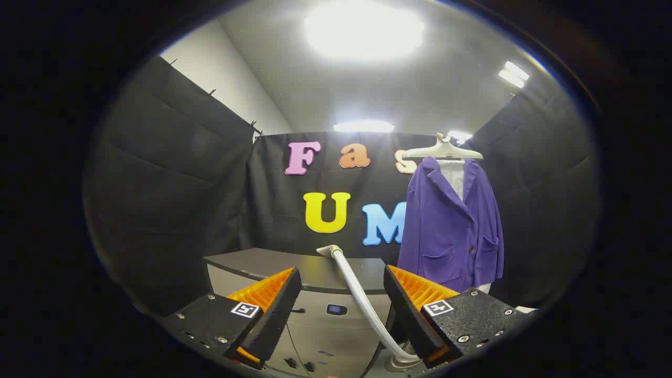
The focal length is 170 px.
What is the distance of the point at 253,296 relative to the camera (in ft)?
0.280

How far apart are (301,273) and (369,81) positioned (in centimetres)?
237.1

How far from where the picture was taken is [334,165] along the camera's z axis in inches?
46.84

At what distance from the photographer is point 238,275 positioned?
1.060 ft

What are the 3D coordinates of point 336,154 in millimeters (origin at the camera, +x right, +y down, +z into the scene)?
(-27, -344, 1220)

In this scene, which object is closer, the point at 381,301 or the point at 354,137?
the point at 381,301

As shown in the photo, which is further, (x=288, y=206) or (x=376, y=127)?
(x=376, y=127)

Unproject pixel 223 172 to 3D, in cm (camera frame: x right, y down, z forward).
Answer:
(-73.7, -16.5, 89.5)

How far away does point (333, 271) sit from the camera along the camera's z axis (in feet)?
1.345

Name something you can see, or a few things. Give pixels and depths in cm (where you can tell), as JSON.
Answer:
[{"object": "dark-topped cabinet", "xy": [273, 259], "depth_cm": 48.9}, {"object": "pale hanger", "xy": [443, 150]}, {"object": "purple jacket", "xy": [453, 228], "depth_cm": 47.3}]

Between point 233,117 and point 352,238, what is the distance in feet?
4.199

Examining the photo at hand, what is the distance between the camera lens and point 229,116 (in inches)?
35.30

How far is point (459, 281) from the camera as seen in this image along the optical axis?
0.402 m

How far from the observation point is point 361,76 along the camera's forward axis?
1.623 meters

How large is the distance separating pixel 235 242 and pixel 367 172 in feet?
3.390

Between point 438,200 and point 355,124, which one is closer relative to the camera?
point 438,200

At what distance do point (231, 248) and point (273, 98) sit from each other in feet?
7.191

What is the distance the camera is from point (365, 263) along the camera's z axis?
512mm
